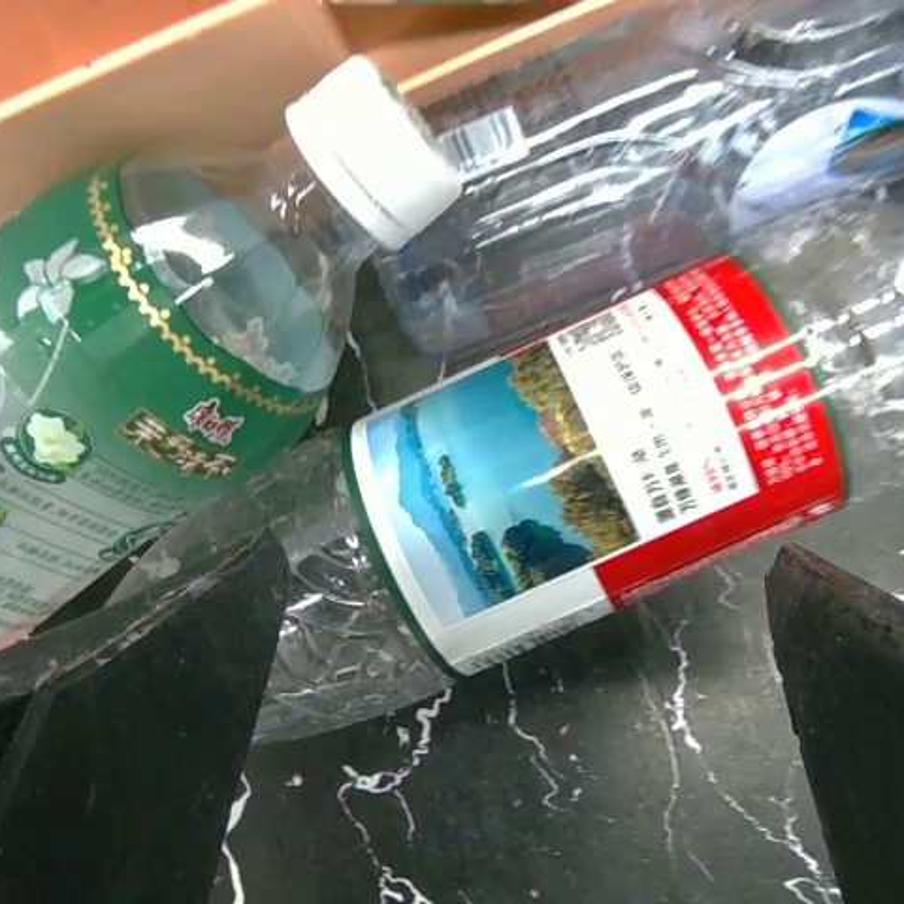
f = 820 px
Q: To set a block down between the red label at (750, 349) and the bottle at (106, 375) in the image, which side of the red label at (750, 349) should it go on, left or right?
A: Left.
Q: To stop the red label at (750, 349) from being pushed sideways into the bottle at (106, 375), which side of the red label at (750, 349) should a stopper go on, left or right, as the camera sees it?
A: Left.
